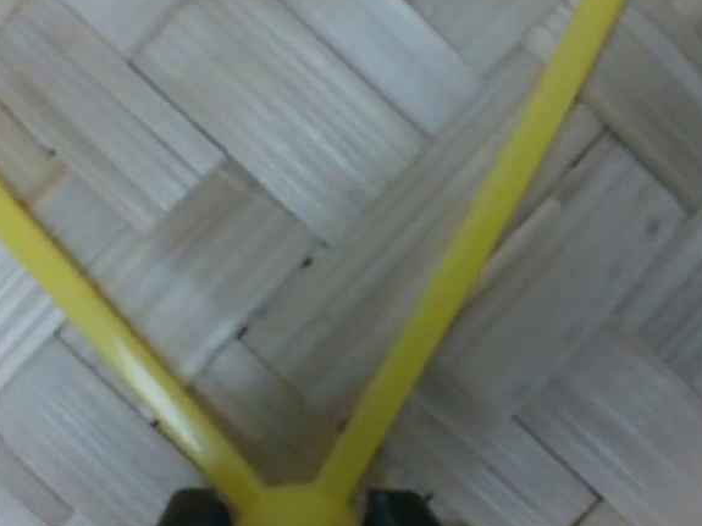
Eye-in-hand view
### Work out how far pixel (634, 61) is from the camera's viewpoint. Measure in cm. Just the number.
12.9

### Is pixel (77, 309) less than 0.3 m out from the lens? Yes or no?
Yes.

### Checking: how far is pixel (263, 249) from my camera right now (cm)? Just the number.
12.8

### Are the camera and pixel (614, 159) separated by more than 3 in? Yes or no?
Yes.

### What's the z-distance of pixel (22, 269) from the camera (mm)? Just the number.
127

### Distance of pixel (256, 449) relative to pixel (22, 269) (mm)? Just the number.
35

